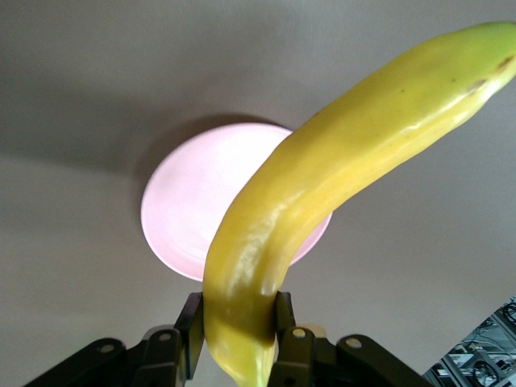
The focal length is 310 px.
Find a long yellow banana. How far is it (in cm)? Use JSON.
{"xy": [434, 86], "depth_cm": 11.6}
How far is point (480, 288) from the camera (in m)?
0.557
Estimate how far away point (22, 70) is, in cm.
22.5
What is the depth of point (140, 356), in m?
0.111
